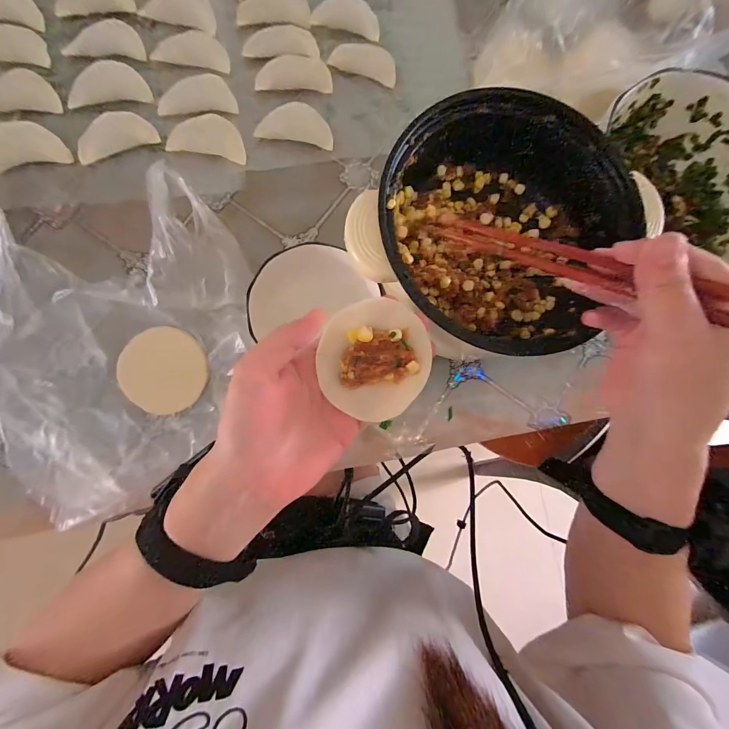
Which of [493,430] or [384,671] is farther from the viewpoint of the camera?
[493,430]

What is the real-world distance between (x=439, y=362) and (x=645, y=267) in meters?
0.188

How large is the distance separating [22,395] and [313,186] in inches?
13.13

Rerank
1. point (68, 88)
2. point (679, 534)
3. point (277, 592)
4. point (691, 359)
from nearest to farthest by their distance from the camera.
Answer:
1. point (691, 359)
2. point (679, 534)
3. point (277, 592)
4. point (68, 88)

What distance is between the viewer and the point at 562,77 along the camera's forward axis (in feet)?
1.055

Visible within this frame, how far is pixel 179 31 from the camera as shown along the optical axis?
356 millimetres

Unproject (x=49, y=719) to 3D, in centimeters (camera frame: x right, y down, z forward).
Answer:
(-16.6, 18.7, 17.8)

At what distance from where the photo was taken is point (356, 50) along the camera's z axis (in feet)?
1.216

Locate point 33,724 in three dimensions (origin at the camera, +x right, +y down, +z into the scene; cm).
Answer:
(-17.1, 18.6, 17.4)

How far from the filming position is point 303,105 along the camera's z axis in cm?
35.9

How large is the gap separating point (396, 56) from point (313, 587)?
539 mm

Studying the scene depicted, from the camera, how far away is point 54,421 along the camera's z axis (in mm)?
298

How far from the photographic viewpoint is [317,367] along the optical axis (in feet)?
0.723

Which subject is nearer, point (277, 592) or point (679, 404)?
point (679, 404)

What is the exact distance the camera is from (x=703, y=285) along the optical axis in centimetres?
18.8

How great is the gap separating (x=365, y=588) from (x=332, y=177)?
400 mm

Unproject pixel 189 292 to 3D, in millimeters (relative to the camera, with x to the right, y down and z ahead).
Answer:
(-153, -63, 295)

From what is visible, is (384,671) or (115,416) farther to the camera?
(115,416)

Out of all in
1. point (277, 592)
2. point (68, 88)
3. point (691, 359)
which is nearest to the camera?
point (691, 359)

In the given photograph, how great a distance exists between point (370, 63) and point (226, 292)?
0.306 m

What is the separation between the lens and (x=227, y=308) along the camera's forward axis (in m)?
0.312

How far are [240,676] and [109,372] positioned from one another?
268mm

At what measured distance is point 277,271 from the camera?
0.287 m
